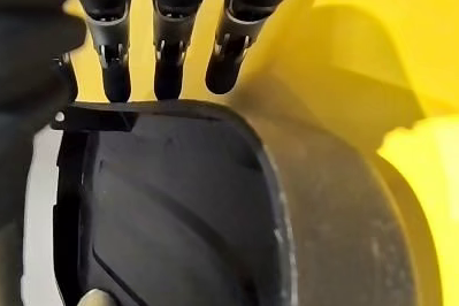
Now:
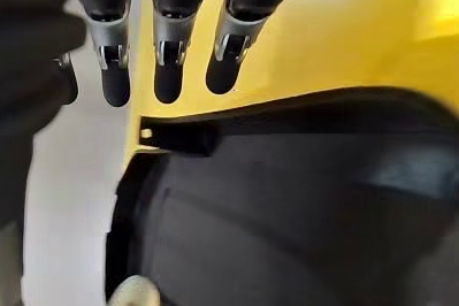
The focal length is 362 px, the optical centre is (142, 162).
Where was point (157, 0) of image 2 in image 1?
on the gripper
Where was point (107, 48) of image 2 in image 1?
on the gripper
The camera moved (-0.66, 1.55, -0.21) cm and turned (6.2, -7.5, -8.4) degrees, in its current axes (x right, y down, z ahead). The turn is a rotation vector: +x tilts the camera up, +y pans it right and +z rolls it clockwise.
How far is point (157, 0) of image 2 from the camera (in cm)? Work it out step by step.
Match in image 1: it moves with the camera, so can't triangulate
Depth ≈ 13.1 cm
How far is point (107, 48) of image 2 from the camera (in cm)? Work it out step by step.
Match in image 1: it moves with the camera, so can't triangulate
Depth ≈ 15.6 cm
